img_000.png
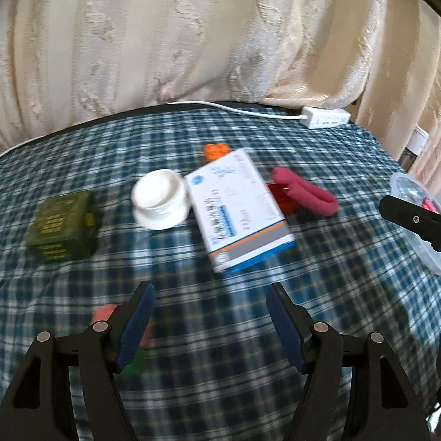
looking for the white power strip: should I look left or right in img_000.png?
right
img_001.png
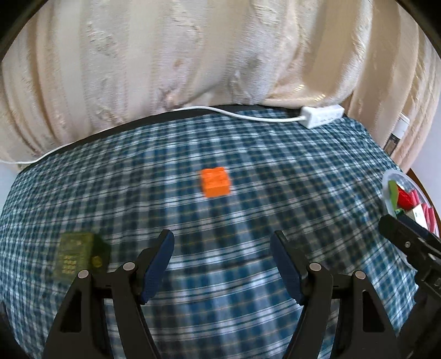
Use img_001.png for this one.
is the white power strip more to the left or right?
right
